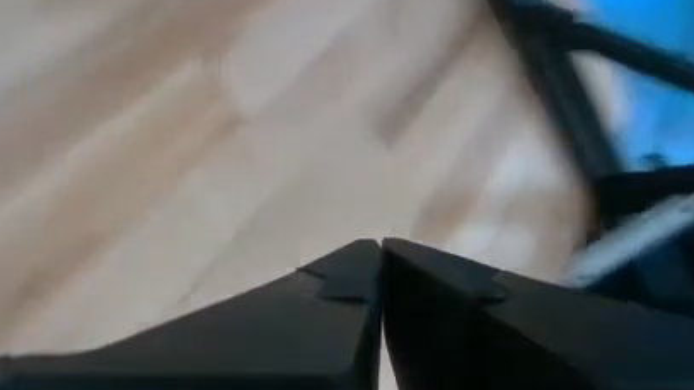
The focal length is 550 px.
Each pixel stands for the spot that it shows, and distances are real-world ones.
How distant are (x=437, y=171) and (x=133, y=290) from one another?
0.25 metres

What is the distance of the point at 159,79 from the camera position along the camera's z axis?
0.28 meters

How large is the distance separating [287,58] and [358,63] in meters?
0.06

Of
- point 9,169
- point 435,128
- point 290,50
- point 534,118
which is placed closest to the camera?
point 9,169

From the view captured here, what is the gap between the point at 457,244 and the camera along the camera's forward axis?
43.6cm

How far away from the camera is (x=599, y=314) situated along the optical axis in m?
0.06

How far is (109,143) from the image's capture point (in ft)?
0.84

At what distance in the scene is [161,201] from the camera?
0.893ft

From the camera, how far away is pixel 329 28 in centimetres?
36.6

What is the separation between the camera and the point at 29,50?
0.777ft

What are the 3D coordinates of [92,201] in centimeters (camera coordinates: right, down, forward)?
(-11.6, 0.3, 24.9)

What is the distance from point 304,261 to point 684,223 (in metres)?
0.41

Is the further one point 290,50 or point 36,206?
point 290,50

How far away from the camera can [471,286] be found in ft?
0.24

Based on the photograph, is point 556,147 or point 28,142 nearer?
point 28,142

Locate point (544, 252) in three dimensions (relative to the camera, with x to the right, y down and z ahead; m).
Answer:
(0.186, 0.054, 0.528)

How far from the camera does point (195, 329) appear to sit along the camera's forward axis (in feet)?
0.18

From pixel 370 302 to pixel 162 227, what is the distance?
0.22 meters

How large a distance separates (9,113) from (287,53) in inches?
6.39

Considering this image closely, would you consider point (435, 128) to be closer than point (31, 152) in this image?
No

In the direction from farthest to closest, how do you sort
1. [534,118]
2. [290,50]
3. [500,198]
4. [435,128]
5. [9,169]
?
[534,118] > [500,198] > [435,128] > [290,50] > [9,169]

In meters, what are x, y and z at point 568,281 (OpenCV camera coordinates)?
(0.218, 0.085, 0.553)

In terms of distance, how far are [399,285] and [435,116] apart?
363mm
